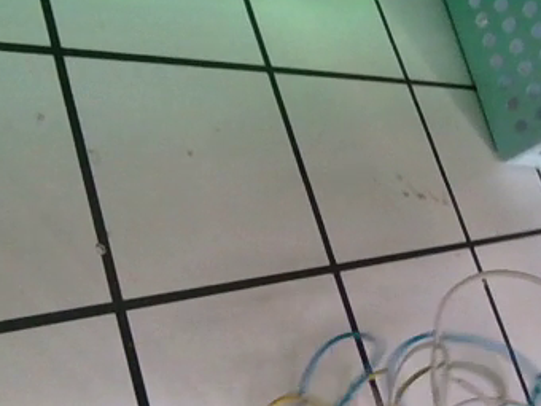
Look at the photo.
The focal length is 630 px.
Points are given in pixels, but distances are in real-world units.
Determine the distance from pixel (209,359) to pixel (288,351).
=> 1.4 in.
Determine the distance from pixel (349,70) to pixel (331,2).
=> 1.7 in.
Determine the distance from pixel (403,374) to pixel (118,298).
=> 5.1 in.
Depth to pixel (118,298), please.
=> 8.5 in.
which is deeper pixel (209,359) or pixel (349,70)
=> Pixel (349,70).
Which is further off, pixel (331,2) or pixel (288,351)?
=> Pixel (331,2).
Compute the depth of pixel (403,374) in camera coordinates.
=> 10.7 in.
